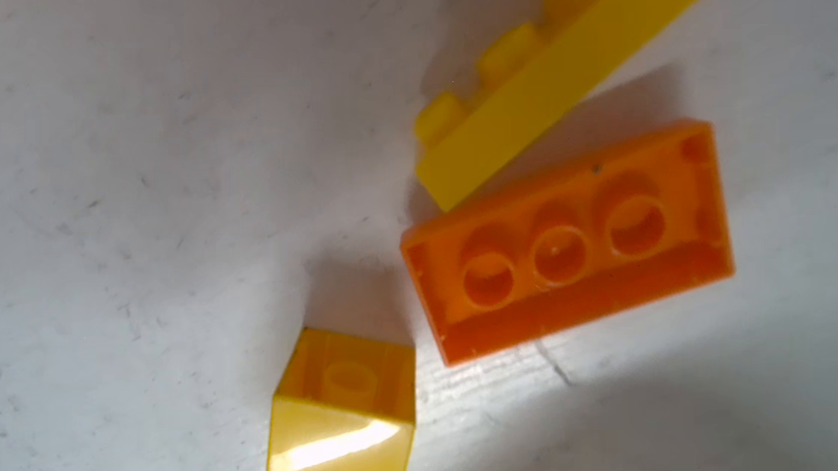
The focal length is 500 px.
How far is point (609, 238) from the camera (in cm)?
10.6
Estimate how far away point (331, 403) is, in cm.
11.0
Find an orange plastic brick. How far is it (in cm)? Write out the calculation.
Location: (600, 237)
Opposite edges: (550, 170), (598, 317)
Size in pixels = √((598 - 550)² + (317 - 170)²) = 155 px
Actual size ≈ 3.3 cm
Distance = focal length × actual size / size in pixels = 500 × 3.3 / 155 = 10.6 cm
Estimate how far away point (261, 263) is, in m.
0.132
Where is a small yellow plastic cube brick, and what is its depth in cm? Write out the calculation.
Location: (341, 418)
Opposite edges: (271, 429), (408, 454)
Size in pixels = √((408 - 271)² + (454 - 429)²) = 139 px
Actual size ≈ 3.1 cm
Distance = focal length × actual size / size in pixels = 500 × 3.1 / 139 = 11.2 cm
